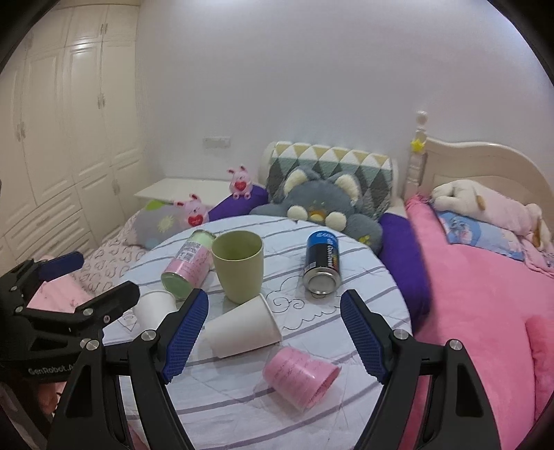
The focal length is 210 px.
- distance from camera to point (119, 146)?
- 1.454 m
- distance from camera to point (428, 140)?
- 0.827 m
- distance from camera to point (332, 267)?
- 0.324 m
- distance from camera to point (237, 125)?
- 1.259 m
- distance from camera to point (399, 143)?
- 0.949 m
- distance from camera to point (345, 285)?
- 0.367 m
